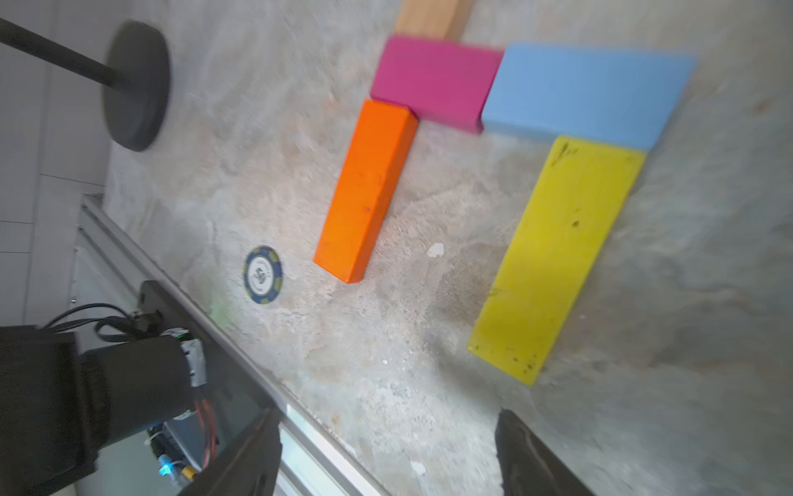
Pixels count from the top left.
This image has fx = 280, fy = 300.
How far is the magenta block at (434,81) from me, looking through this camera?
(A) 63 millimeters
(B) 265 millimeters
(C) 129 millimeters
C
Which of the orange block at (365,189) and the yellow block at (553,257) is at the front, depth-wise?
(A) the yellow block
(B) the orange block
A
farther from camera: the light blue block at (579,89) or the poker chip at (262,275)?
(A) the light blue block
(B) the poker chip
B
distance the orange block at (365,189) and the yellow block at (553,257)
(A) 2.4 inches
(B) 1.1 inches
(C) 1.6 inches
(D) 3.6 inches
D
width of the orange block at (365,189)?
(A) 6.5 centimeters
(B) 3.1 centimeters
B
